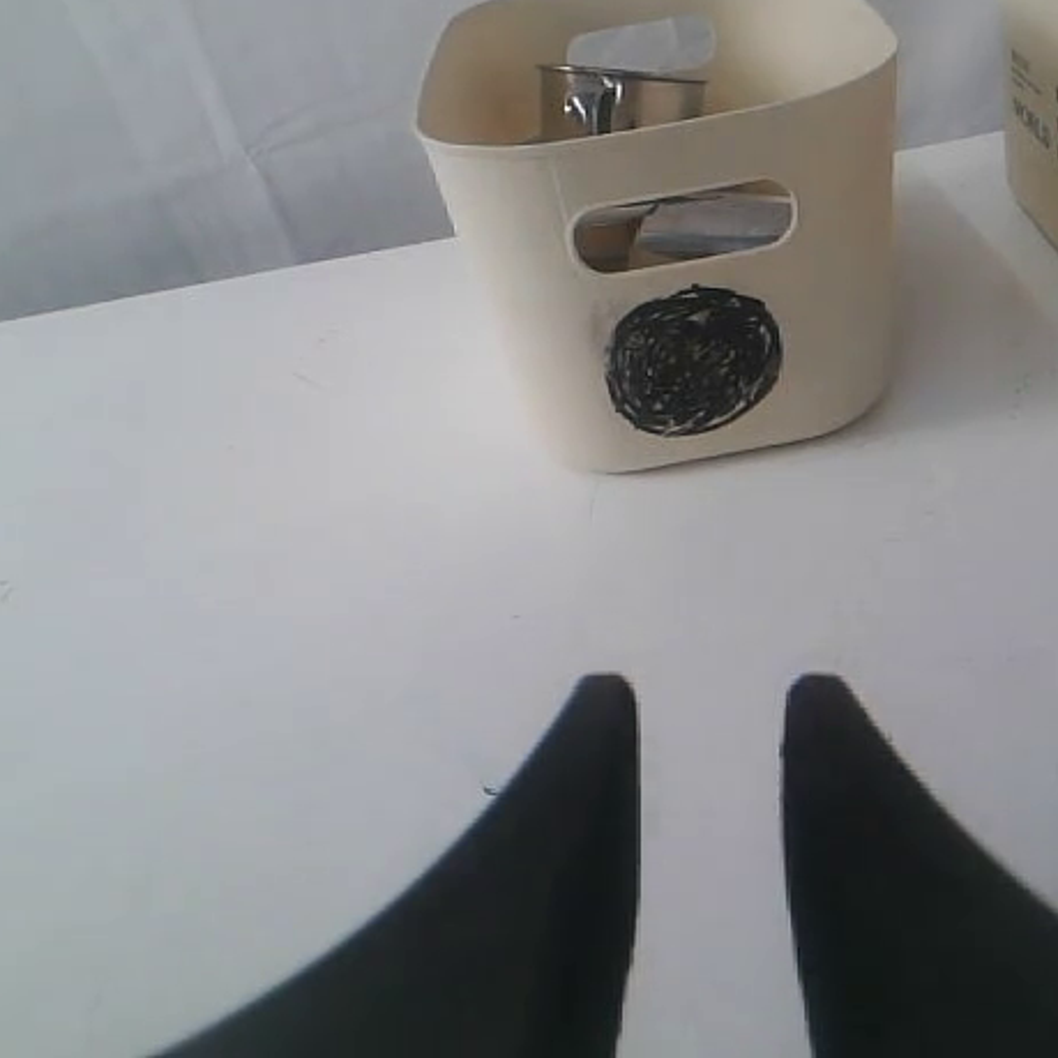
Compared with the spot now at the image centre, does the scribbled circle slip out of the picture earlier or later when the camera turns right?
Later
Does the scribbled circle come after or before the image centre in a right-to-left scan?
Before
